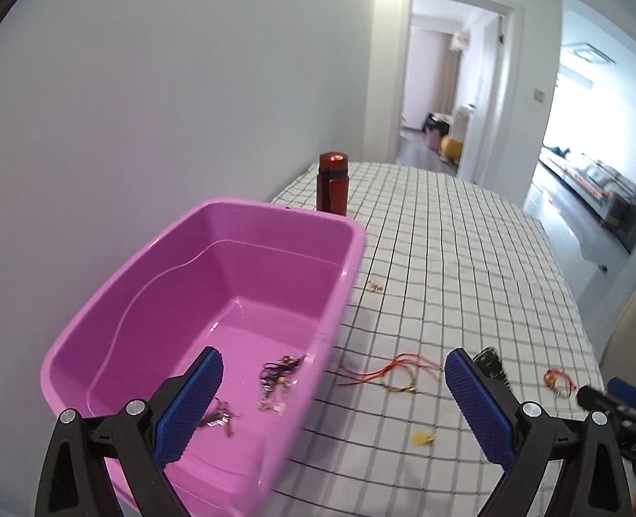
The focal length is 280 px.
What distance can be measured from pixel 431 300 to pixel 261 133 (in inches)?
22.28

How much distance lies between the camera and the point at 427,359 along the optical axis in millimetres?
386

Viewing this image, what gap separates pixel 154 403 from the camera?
0.226 ft

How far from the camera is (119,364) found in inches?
9.92

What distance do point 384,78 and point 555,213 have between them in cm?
326.6

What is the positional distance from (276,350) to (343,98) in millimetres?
1306

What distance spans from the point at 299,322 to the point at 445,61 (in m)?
5.734

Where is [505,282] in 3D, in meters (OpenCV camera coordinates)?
(0.425, 0.050, 0.528)

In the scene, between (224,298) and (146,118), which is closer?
(146,118)

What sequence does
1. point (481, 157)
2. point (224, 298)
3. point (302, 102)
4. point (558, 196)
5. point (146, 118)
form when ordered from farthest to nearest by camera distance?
point (558, 196) > point (481, 157) > point (302, 102) > point (224, 298) > point (146, 118)

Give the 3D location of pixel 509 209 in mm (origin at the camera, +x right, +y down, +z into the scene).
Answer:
(695, -189, 834)

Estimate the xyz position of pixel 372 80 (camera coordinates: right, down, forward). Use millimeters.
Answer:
(383, -1343, 1759)

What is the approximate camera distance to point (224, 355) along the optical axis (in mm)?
387

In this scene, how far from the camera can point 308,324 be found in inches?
17.31

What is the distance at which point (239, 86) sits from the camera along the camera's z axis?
1.674 feet

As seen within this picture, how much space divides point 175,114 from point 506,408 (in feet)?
1.719

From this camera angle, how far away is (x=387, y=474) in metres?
0.255

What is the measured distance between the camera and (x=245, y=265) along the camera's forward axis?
1.422 ft

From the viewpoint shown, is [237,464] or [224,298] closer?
[237,464]

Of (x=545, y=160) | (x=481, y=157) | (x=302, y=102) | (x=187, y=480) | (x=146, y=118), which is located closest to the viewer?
(x=187, y=480)

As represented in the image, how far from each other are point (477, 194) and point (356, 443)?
0.957m

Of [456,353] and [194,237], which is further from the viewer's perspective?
[194,237]

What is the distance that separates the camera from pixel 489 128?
1.788m
